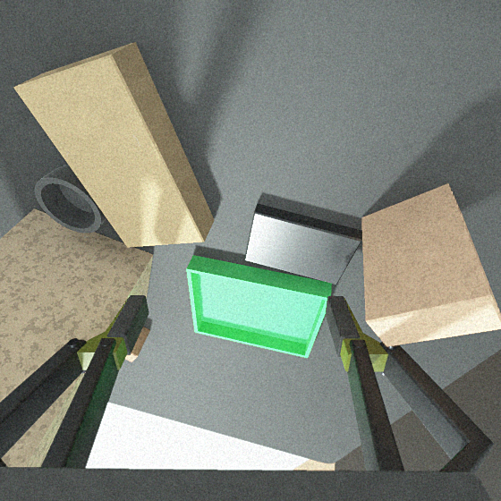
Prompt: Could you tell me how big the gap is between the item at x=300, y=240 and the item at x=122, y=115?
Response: 23 millimetres

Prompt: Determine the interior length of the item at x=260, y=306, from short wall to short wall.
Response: 90 millimetres

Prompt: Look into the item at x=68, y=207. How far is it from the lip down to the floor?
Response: 15 millimetres

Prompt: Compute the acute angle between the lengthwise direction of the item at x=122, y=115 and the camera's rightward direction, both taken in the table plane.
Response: 74°

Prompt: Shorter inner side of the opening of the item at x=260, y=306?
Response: 76 millimetres

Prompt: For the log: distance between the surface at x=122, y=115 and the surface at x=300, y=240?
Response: 106 millimetres

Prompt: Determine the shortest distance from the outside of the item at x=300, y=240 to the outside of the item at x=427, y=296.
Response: 4 millimetres

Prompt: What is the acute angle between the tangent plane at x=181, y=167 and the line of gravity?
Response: 0°

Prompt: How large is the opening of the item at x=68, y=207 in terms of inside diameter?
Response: 33 millimetres

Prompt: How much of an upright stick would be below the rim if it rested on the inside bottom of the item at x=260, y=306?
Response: 10 millimetres

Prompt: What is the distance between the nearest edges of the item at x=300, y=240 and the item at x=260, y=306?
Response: 9 millimetres

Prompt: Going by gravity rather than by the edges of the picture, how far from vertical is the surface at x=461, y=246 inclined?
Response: 0°

